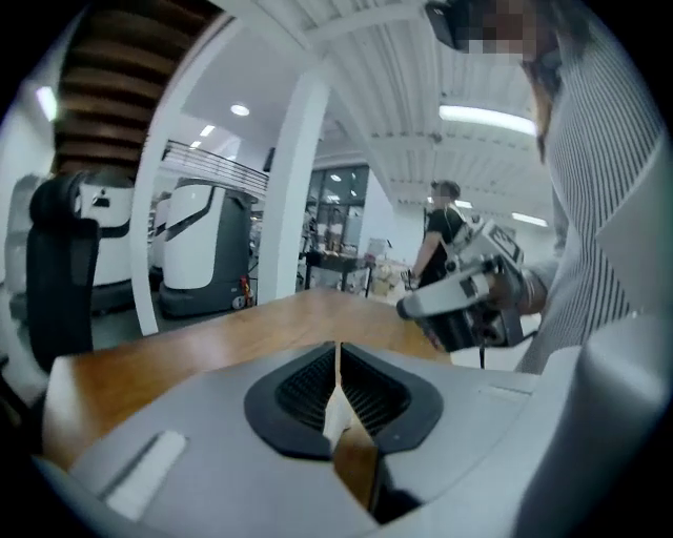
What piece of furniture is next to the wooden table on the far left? A black chair
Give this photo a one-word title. Workshop
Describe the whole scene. This is a fisheye view of a bright indoor space with white pillars, ceiling lights and a wooden table in front. A person in a striped top stands close by on the right with a grey handheld device, and another person in dark clothes stands further back. Large white and dark grey machines stand on the left, near the underside of a wooden staircase.
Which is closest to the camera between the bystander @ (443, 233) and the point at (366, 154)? The bystander @ (443, 233)
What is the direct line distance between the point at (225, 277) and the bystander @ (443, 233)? 156 cm
